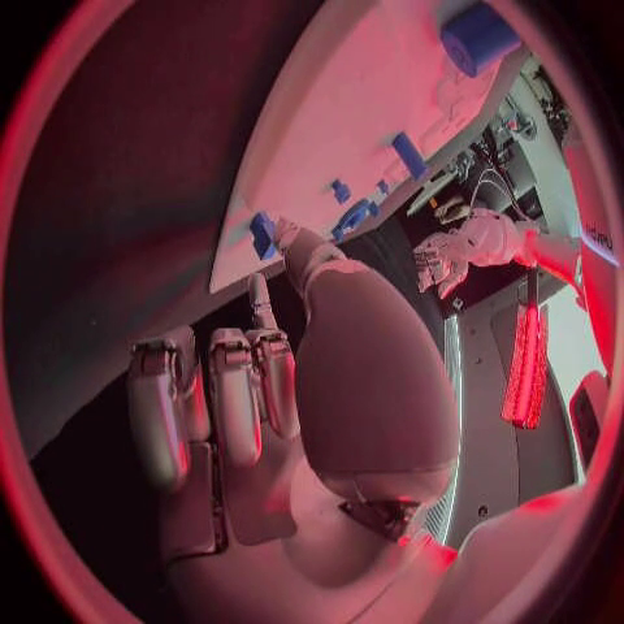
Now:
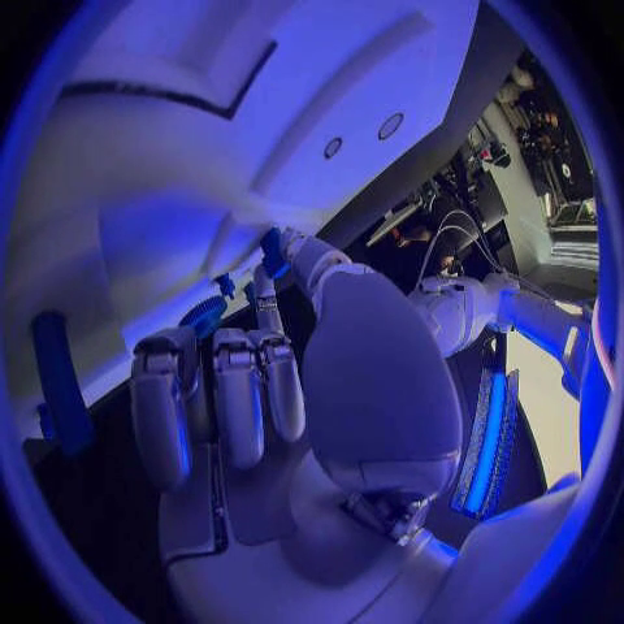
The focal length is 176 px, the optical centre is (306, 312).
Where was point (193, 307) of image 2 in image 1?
[359, 200]
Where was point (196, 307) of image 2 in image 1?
[360, 201]
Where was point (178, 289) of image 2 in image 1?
[376, 176]
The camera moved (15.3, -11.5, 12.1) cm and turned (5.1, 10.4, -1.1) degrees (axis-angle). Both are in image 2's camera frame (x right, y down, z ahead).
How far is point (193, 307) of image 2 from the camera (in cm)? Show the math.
Match in image 1: (359, 200)
Lens distortion: too large to triangulate
Depth ≈ 15.5 cm
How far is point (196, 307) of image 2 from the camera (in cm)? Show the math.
Match in image 1: (360, 201)
Lens distortion: too large to triangulate
Depth ≈ 15.8 cm
